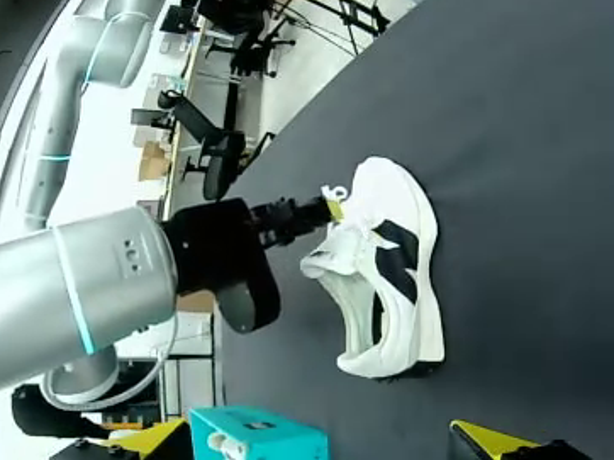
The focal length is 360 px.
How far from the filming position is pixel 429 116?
461mm

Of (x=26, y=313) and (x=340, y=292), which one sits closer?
(x=26, y=313)

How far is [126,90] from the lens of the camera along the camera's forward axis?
11.802ft

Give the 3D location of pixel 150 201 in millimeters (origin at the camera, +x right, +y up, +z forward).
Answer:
(-1478, 315, 3172)

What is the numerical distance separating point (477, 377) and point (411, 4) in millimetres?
1971

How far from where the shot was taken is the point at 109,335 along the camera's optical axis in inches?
8.39

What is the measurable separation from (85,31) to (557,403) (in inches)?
32.99

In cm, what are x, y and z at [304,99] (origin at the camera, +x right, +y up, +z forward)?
(-2.5, 100.1, 261.0)

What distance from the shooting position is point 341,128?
0.647 m

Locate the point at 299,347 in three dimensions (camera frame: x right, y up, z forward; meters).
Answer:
(-0.016, -0.223, 0.661)

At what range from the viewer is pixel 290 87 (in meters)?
2.898

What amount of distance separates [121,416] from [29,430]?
0.889 metres

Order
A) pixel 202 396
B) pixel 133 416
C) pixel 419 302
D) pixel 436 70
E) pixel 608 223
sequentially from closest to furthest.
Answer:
pixel 608 223 → pixel 419 302 → pixel 436 70 → pixel 133 416 → pixel 202 396

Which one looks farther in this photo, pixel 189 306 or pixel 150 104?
pixel 150 104

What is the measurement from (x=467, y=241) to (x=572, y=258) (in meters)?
0.131

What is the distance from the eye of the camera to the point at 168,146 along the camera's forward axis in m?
3.331

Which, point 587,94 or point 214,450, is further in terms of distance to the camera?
point 214,450

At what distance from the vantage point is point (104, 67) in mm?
508

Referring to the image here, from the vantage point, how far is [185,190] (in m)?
3.518

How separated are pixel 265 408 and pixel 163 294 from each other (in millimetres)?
637

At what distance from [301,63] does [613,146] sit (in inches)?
113.68

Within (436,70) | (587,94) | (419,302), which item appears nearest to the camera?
(587,94)

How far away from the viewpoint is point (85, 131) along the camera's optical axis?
324.3 cm
